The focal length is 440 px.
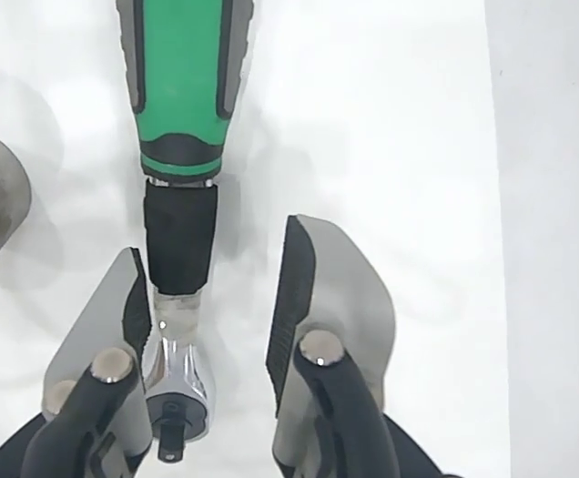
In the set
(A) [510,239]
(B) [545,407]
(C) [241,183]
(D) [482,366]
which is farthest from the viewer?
(B) [545,407]

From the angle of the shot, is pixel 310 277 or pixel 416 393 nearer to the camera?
pixel 310 277

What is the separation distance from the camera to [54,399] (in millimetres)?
77

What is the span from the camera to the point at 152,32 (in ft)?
0.282

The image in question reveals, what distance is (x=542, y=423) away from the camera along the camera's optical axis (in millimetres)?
1304

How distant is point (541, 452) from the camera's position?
1.379 meters

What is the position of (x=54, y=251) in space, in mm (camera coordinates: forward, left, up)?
(143, 82, -7)

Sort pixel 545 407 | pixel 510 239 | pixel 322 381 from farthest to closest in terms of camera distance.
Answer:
pixel 545 407, pixel 510 239, pixel 322 381

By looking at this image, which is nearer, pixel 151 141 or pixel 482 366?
pixel 151 141

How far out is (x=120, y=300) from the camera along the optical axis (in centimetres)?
9.9

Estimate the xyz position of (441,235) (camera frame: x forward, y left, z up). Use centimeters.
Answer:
(15.6, -5.0, -0.1)

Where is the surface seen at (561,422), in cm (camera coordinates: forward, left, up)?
(130.4, -75.5, -52.4)

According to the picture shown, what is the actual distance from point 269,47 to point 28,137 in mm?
76

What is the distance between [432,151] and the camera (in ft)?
0.454

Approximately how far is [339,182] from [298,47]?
0.043 m

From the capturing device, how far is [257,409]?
198 mm

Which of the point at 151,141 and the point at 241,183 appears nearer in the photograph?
the point at 151,141

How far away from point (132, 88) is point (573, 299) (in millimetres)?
1196

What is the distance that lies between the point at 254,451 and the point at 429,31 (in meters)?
0.195

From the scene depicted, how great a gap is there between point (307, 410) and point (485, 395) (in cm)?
15.3

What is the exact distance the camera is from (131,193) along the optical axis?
5.31 inches

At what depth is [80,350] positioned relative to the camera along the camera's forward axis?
0.285 ft

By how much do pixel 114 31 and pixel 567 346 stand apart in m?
1.306
